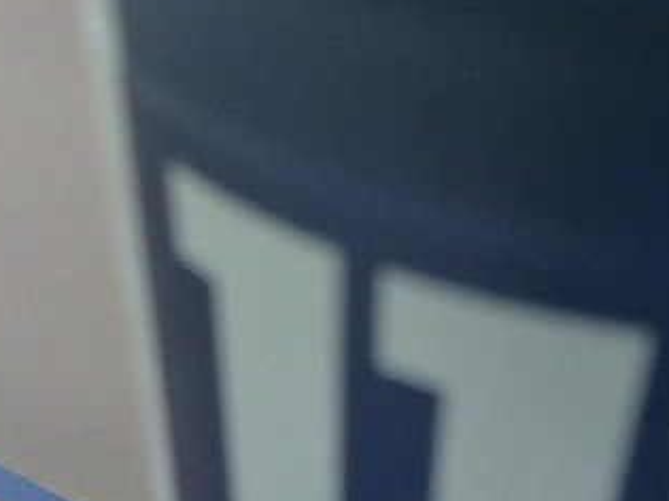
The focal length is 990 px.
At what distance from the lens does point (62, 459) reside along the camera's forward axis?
0.293 m

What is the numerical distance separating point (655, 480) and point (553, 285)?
0.024 metres

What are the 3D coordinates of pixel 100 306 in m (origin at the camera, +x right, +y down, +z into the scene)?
(-0.082, 0.020, 0.354)

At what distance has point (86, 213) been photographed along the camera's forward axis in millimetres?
404

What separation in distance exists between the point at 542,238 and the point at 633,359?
0.016 metres

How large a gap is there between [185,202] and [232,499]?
0.128ft

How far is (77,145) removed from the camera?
45.2cm

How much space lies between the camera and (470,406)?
4.15 inches

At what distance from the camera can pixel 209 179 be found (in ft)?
0.398

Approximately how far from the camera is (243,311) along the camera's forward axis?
12.0cm

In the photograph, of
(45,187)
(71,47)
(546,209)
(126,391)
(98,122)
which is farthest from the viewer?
(71,47)

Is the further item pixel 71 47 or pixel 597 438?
pixel 71 47

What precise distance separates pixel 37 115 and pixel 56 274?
0.433ft

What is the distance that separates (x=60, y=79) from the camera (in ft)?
1.666

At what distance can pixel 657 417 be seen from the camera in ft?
0.335

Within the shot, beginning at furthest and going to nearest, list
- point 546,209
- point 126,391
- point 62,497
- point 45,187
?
point 45,187
point 126,391
point 62,497
point 546,209

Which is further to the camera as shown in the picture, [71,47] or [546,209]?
[71,47]

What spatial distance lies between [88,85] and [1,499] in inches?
10.75

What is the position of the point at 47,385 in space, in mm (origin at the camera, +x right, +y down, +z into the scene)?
(-90, 43, 320)

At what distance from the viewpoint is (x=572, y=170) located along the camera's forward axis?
0.101 meters

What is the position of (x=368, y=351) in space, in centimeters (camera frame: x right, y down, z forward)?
(0.4, 1.1, 10.9)

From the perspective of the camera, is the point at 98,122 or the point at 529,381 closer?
the point at 529,381
